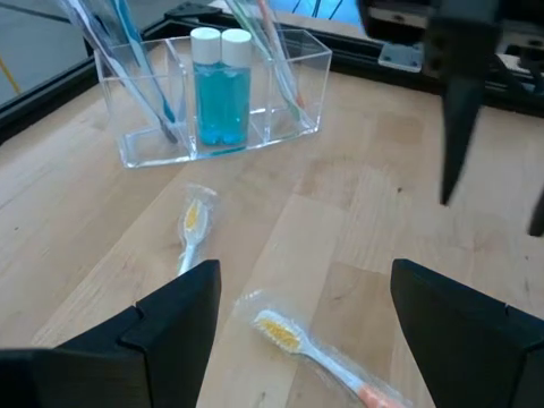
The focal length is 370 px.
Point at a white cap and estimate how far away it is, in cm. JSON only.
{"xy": [236, 37], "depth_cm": 27.5}
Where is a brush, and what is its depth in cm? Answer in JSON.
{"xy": [275, 326], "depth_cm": 20.1}
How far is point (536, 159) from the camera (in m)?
0.350
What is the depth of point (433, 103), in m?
0.415
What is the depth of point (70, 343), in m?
0.062
